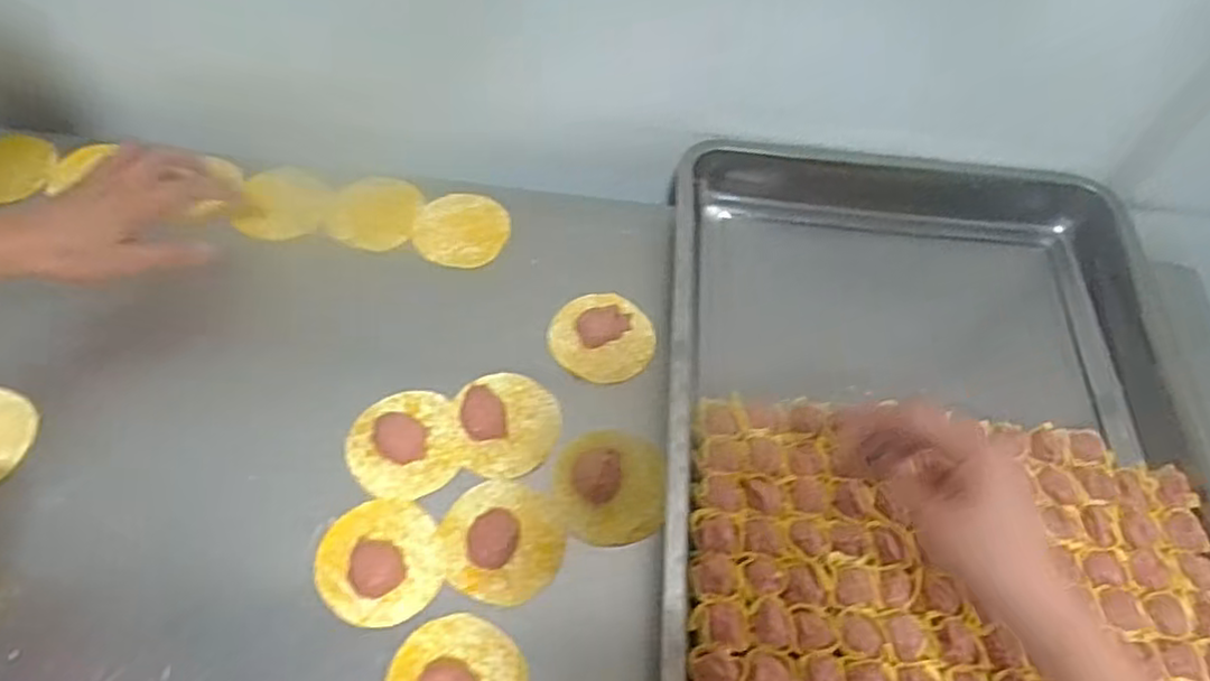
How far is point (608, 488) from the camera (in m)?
0.528
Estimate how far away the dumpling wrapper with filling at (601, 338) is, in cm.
60.7
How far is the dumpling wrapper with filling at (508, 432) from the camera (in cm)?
55.9
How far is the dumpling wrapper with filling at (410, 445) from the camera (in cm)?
54.6
